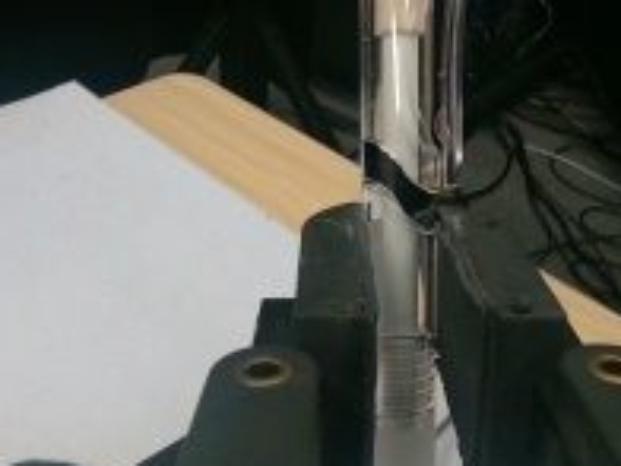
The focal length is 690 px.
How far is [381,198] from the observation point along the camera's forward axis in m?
0.093

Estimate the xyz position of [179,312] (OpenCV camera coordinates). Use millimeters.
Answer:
(-61, 37, 327)

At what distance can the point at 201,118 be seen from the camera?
0.497m

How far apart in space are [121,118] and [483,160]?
123.9 centimetres

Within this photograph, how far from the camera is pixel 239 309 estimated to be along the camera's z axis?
331 mm

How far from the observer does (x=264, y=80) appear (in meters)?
1.508

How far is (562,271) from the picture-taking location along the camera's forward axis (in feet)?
4.255

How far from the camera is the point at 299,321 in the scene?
0.077m

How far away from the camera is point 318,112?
1479mm

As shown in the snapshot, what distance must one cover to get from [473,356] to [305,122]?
1.428m

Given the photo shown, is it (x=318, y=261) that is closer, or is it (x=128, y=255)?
(x=318, y=261)

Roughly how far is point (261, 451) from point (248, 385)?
1.0 centimetres

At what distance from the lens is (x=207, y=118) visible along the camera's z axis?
0.497m

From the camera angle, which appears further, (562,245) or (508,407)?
(562,245)

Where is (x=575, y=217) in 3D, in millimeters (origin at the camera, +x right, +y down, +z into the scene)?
(557, -33, 1423)

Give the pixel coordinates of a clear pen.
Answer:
[407,84]

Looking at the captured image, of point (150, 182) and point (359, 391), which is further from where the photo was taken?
point (150, 182)

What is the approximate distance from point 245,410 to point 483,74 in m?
1.675
